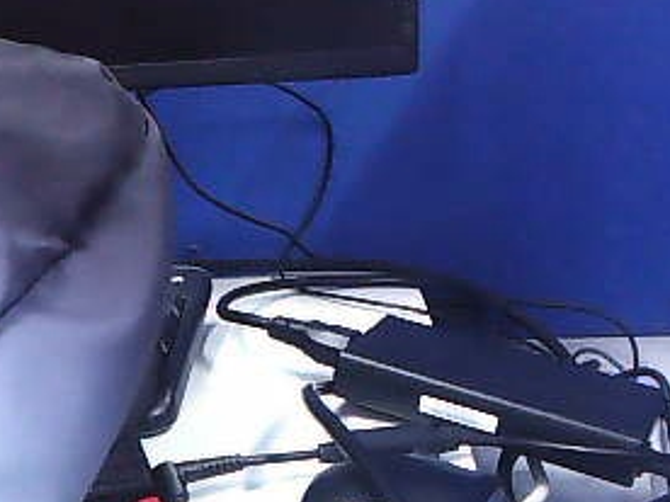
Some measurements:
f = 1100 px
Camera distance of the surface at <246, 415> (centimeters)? Its depth is about 48.8 centimeters.
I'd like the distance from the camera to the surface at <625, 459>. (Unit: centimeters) Its depth is about 43.3 centimeters.
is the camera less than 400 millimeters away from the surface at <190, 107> No.
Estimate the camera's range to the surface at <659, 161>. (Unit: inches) The depth is 28.7 inches.
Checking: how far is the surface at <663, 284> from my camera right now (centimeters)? Depth: 75.1 centimeters.
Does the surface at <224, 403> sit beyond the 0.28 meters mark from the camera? Yes.
